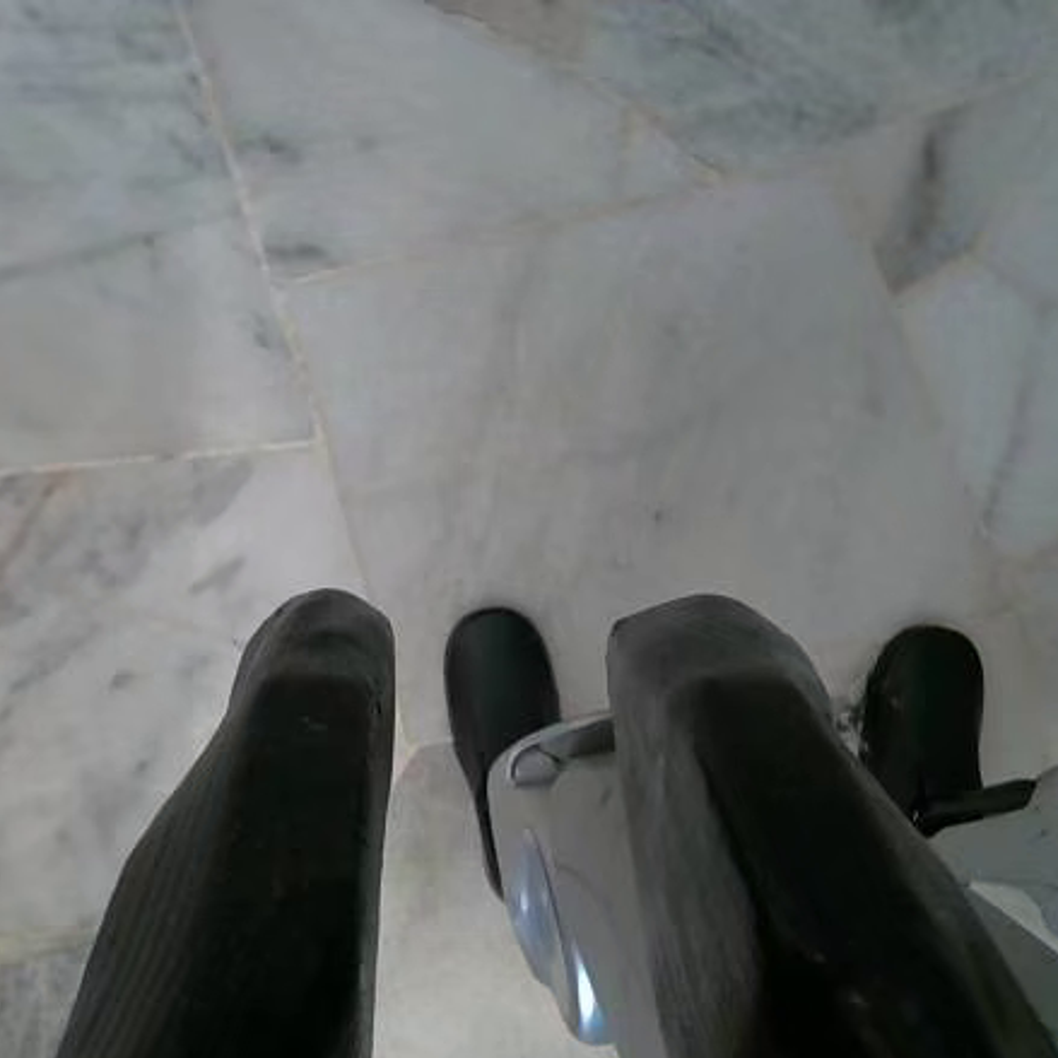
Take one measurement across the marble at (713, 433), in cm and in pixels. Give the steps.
True span ≈ 38.3 cm
Edges: (349, 519), (919, 386)
Span in pixels = sqrt((919 - 349)^2 + (519 - 386)^2) = 585 px
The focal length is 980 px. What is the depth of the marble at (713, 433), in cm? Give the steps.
Depth = focal length * true span / span in pixels = 980 * 38.3 / 585 = 64.2 cm
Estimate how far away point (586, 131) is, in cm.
63.3
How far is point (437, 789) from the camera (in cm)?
65.4
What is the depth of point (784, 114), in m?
0.630
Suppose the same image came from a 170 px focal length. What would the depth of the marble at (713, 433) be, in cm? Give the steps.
Depth = focal length * true span / span in pixels = 170 * 38.3 / 585 = 11.1 cm
